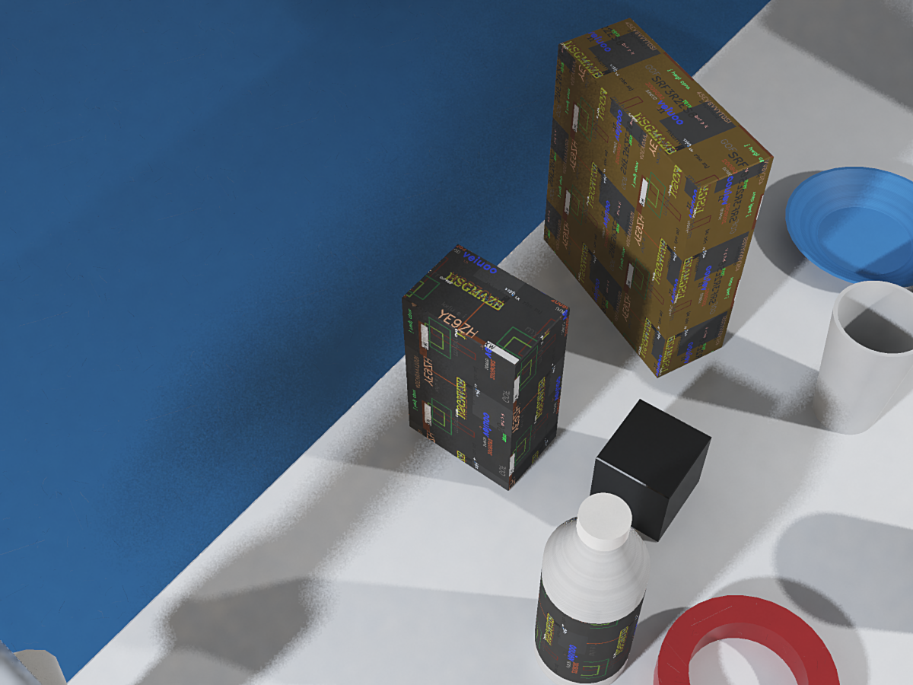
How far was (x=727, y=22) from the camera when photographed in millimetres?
2299

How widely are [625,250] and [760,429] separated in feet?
0.560

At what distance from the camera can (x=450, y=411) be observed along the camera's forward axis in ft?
2.852

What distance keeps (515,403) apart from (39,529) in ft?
3.429

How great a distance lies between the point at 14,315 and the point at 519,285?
1275mm

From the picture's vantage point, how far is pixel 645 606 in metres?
0.837

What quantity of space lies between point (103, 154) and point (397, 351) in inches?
26.32

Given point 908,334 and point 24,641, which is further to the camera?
point 24,641

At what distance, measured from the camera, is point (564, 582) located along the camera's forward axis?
2.315 feet

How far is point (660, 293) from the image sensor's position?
894 mm

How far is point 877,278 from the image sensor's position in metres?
1.006

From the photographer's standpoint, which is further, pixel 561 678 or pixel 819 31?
pixel 819 31

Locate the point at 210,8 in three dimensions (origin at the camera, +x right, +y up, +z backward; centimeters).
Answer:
(-47.1, 63.8, -233.1)

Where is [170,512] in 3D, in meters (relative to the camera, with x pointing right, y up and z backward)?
(-0.387, -0.231, -1.653)

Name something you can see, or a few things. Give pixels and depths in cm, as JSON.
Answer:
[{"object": "box", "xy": [484, 364], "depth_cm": 79.5}]

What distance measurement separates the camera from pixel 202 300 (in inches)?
74.16

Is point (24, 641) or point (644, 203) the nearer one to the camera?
point (644, 203)

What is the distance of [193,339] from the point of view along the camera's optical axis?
6.024ft
